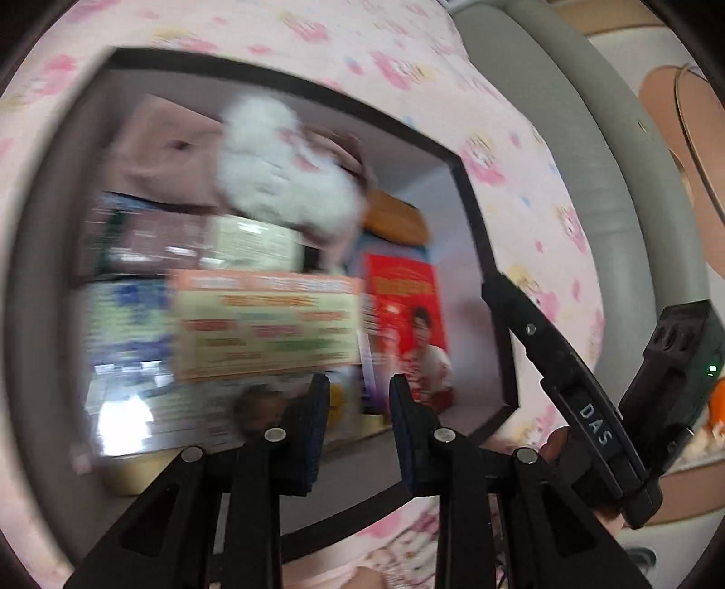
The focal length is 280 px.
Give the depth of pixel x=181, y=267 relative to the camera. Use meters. It's about 0.116 m away.
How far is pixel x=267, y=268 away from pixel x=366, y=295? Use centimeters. Around 8.5 cm.
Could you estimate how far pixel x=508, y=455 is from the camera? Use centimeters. Estimated at 6.8 cm.
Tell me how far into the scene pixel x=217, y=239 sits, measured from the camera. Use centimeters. It's about 12.7 cm away.
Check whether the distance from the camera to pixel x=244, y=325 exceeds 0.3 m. No.
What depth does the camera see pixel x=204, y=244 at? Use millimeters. 123 mm or so.
